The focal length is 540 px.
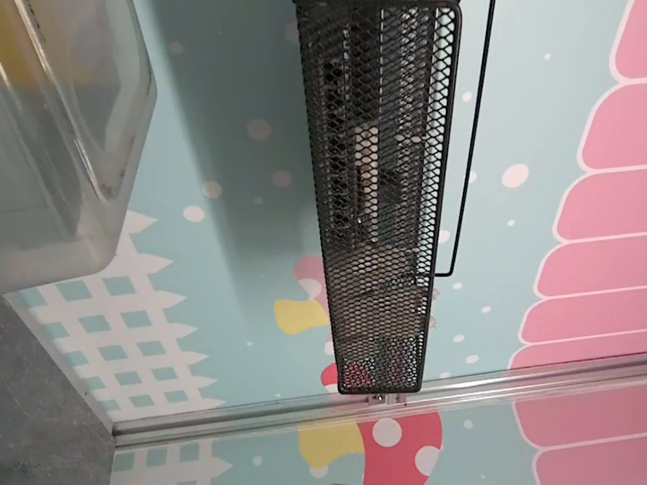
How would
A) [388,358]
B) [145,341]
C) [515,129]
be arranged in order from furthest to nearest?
[145,341] > [515,129] > [388,358]

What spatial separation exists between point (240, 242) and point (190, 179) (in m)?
0.095

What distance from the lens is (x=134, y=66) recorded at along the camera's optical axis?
359 mm

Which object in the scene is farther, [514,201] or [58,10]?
[514,201]

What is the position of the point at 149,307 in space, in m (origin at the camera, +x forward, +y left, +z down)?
(0.690, 0.213, 0.080)

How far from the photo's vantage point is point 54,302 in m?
0.669

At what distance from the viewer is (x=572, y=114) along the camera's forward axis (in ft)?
1.808

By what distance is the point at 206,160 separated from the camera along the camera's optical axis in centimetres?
55.4

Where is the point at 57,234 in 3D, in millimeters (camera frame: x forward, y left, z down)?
(280, 129, -2)

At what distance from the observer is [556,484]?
29.86 inches

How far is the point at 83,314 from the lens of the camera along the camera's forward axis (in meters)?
0.688

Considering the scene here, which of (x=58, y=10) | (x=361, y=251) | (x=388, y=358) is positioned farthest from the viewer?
(x=388, y=358)

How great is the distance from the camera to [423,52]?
0.929 feet

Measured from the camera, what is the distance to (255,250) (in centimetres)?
64.0

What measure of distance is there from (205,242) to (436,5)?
16.39 inches

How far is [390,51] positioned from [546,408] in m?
0.742

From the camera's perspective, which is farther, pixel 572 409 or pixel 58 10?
pixel 572 409

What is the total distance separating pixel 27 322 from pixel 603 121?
66.5cm

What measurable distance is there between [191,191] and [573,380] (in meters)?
0.679

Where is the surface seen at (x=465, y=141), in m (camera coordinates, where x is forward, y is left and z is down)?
(0.534, -0.144, -0.092)

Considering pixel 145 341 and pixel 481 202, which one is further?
pixel 145 341

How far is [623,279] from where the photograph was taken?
2.425ft

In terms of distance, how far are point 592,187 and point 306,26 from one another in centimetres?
46.9
